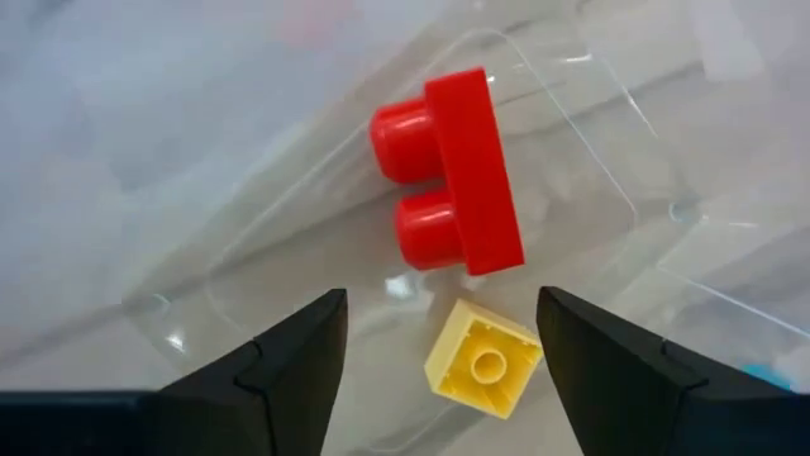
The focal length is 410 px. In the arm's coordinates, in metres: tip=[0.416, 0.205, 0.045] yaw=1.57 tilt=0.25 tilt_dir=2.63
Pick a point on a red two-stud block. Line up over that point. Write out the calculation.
Red two-stud block: at (452, 174)
Going straight down, the gripper lands at: (424, 272)
Gap right in the image ≈ 0.007 m
Gap up in the image ≈ 0.034 m
Image right, in the arm's axes = (cos(yaw), sin(yaw)) = (cos(1.57), sin(1.57)) = (0.001, 1.000)
Image up, in the arm's axes = (-sin(yaw), cos(yaw)) = (-1.000, 0.001)
Move = gap right * image right + gap up * image up = 0.007 * (0.001, 1.000) + 0.034 * (-1.000, 0.001) = (-0.034, 0.007) m
Goal = tip + move = (0.416, 0.205) + (-0.034, 0.007) = (0.382, 0.212) m
Length of the move = sqrt((-0.034)^2 + 0.007^2) = 0.035 m
Lined up already (within 0.02 m)? 0.035 >= 0.02, so no
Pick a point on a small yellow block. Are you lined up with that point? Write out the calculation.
Small yellow block: at (482, 359)
Going straight down, the gripper lands at: (424, 272)
Gap right in the image ≈ 0.025 m
Gap up in the image ≈ -0.037 m
Image right, in the arm's axes = (cos(yaw), sin(yaw)) = (cos(1.57), sin(1.57)) = (0.001, 1.000)
Image up, in the arm's axes = (-sin(yaw), cos(yaw)) = (-1.000, 0.001)
Move = gap right * image right + gap up * image up = 0.025 * (0.001, 1.000) + (-0.037) * (-1.000, 0.001) = (0.037, 0.025) m
Goal = tip + move = (0.416, 0.205) + (0.037, 0.025) = (0.453, 0.230) m
Length of the move = sqrt(0.037^2 + 0.025^2) = 0.045 m
Lined up (within 0.02 m)? 0.045 >= 0.02, so no
